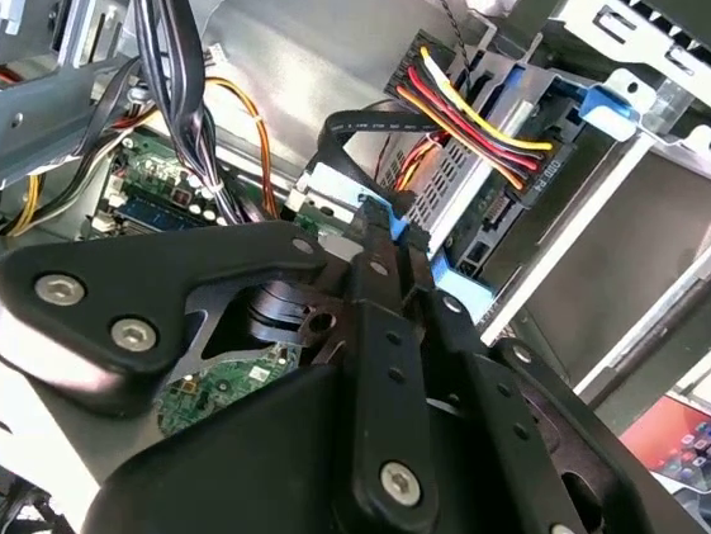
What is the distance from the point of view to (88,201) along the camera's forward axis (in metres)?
0.31

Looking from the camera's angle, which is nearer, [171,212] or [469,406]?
[469,406]

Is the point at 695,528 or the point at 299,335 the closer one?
the point at 695,528

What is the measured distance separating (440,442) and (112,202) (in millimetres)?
264

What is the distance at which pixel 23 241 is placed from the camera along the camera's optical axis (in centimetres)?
30.7

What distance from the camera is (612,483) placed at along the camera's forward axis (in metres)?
0.09

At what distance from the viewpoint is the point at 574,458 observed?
9.8cm

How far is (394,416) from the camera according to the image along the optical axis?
0.241 feet

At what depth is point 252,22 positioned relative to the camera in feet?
0.92

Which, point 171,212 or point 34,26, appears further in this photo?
point 171,212

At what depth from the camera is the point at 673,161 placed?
0.678 ft

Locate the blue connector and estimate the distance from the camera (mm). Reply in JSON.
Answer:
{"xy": [398, 222], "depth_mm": 159}

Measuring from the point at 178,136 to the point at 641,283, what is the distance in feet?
0.69

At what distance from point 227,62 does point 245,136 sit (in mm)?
42

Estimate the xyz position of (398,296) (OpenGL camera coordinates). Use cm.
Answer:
(1.0, -0.7, -11.5)

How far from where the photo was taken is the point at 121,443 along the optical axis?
0.214ft

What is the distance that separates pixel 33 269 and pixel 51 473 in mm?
28

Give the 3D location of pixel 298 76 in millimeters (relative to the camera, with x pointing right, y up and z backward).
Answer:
(-34, 112, -295)
